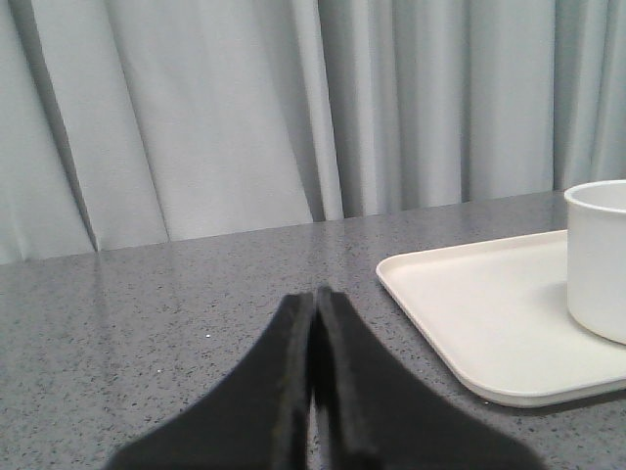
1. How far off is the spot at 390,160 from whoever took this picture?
Around 0.683m.
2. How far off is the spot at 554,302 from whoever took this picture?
Around 0.362m.
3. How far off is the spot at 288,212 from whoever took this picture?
Around 0.643m.
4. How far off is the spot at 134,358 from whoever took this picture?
Around 0.347m.
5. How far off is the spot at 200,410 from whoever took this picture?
Around 0.067m.
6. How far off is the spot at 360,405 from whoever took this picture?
Around 0.068m.
